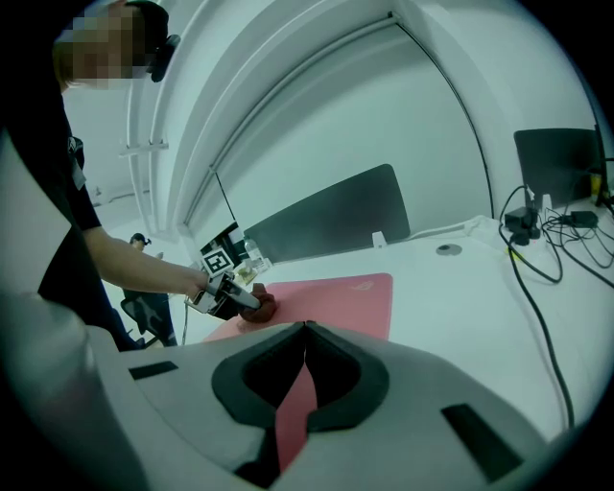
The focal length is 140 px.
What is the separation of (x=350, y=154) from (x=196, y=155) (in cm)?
130.5

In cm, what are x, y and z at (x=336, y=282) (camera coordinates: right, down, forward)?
(8.0, 9.5, 38.3)

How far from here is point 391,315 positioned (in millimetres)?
208

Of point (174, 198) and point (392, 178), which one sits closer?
point (392, 178)

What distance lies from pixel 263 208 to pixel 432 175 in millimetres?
1049

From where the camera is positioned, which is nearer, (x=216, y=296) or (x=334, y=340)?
(x=334, y=340)

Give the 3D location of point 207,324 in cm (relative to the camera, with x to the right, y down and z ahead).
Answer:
(-34.9, 27.3, 41.9)

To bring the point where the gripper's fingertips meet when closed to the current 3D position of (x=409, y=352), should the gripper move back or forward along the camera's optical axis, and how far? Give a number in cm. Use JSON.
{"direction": "back", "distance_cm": 5.3}

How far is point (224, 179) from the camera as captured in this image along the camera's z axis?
119.3 centimetres

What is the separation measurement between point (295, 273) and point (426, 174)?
700mm

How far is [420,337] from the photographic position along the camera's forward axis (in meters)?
0.149

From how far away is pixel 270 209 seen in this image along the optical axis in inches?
40.44

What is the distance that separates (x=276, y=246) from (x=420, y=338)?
2.189 ft

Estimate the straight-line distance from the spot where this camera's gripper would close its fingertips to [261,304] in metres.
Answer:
0.281

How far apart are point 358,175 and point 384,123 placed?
1.253 ft

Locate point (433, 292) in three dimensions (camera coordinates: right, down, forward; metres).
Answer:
(0.224, 0.081, 0.203)

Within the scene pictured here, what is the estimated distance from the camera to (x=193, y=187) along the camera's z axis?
4.628ft

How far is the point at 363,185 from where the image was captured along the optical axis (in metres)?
0.413

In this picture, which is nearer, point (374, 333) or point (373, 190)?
point (374, 333)

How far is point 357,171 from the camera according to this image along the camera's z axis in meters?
0.634

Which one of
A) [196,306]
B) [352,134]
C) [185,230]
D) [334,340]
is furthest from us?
[185,230]

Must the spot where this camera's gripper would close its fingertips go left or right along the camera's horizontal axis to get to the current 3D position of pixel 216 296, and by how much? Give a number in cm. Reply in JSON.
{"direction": "left", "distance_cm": 21.1}

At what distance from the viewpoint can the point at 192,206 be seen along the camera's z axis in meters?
1.780

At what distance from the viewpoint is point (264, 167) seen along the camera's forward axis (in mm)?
905

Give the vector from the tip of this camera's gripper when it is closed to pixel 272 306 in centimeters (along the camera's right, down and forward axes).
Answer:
(-8.0, 10.0, 24.8)

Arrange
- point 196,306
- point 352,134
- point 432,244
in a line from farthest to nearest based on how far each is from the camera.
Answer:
point 352,134 > point 432,244 > point 196,306

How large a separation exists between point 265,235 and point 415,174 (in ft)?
2.523
